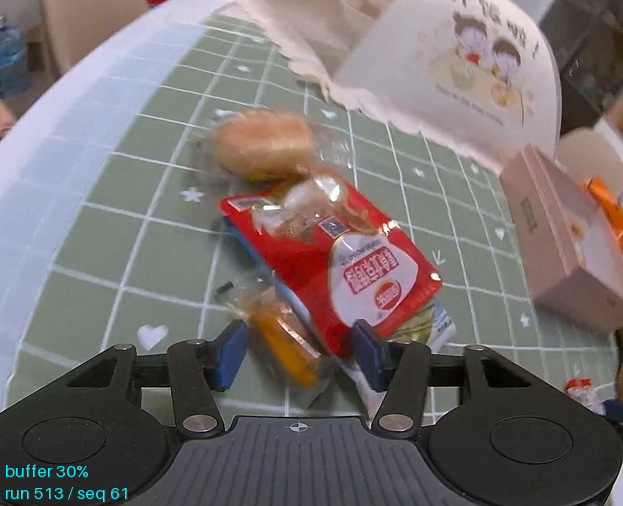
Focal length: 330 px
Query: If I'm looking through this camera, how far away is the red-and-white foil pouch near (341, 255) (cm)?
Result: 18.4 centimetres
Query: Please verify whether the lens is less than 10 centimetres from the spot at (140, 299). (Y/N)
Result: N
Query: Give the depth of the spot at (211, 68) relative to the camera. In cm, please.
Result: 30.6 centimetres
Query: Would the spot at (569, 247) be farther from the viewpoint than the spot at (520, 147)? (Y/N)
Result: N
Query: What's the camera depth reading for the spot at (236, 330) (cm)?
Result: 12.3 centimetres
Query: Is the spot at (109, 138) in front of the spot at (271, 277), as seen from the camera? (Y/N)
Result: N
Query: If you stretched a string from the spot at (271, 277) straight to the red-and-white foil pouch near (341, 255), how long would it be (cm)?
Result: 4.0 centimetres
